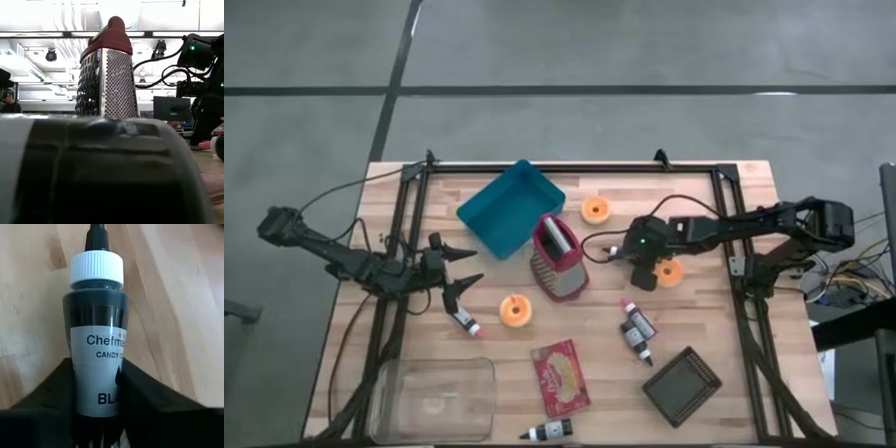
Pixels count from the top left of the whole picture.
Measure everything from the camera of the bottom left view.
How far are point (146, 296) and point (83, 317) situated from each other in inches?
2.43

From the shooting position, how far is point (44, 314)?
0.119 meters

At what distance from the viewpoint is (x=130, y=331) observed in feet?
0.431

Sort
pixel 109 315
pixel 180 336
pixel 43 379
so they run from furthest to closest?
pixel 180 336 > pixel 43 379 > pixel 109 315

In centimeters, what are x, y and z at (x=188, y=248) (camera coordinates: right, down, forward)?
(5.1, -5.9, 14.4)

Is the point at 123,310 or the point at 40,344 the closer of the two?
the point at 123,310

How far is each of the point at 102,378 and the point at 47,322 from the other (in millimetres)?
55

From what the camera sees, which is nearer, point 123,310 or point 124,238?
point 123,310

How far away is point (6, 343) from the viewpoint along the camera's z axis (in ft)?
0.371

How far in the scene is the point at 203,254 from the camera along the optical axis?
0.146m

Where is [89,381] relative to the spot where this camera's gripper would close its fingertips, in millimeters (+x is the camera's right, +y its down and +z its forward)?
(-2, 1, -24)

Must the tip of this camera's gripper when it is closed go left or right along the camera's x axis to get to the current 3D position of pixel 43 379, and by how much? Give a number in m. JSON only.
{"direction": "left", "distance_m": 0.034}

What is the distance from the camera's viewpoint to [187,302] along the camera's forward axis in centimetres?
14.1

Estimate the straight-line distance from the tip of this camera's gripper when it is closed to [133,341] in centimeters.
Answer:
3.3

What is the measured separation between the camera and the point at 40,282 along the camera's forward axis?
120 millimetres

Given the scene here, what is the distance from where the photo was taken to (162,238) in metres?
0.140

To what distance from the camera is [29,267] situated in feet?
0.389

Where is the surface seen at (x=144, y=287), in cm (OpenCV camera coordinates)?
(2.0, -3.1, 13.5)

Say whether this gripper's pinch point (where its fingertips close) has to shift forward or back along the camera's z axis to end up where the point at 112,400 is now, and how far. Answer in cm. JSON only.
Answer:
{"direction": "back", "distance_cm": 2.2}

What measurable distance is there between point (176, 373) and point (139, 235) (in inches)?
3.64

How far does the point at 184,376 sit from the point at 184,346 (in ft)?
0.062

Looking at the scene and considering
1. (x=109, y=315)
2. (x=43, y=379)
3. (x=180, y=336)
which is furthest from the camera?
(x=180, y=336)

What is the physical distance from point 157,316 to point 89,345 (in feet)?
0.213

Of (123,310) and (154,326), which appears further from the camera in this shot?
(154,326)

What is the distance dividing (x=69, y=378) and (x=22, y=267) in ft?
0.264

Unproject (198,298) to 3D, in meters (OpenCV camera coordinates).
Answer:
(0.056, -0.024, 0.143)

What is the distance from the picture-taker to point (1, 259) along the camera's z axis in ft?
0.378
